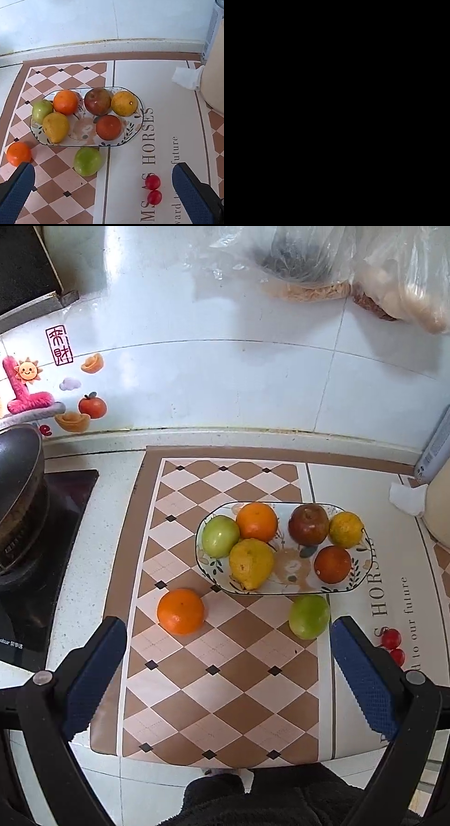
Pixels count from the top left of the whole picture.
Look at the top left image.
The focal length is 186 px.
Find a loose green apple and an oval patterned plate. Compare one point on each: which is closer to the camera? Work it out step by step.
Loose green apple: pixel (88, 161), depth ≈ 35.3 cm
Oval patterned plate: pixel (135, 130), depth ≈ 39.9 cm
Depths: 35.3 < 39.9
Answer: loose green apple
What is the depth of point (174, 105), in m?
0.443
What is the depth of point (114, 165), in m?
0.389
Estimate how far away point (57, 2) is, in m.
0.426
